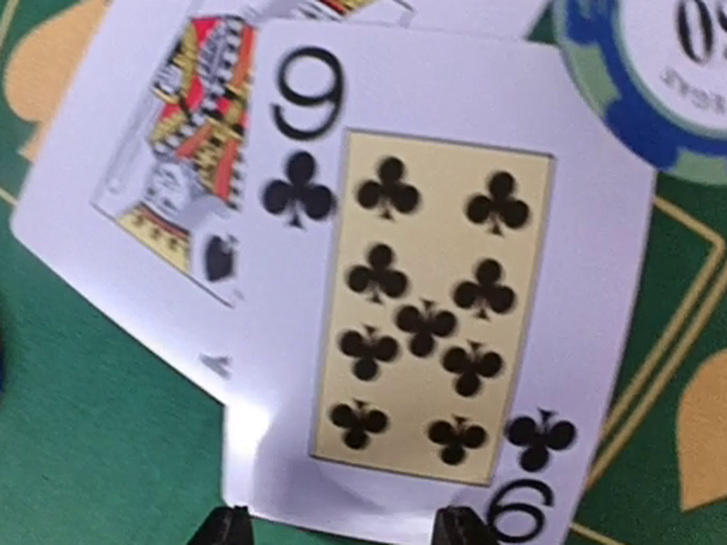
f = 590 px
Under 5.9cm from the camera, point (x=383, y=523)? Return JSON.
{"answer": false}

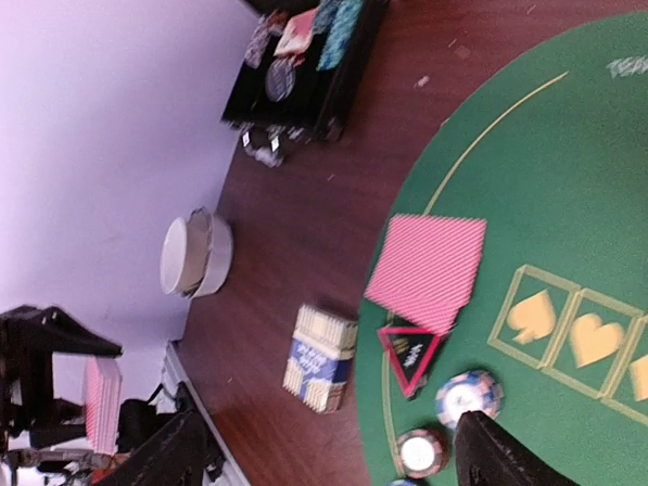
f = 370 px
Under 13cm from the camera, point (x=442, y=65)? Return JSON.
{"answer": false}

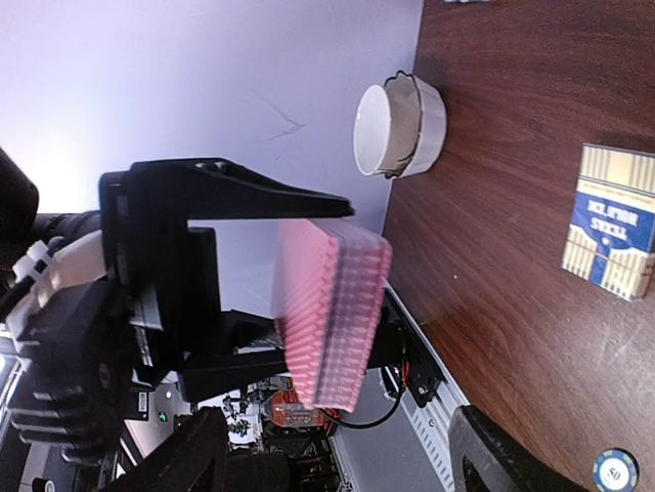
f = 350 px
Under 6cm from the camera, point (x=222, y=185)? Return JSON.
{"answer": false}

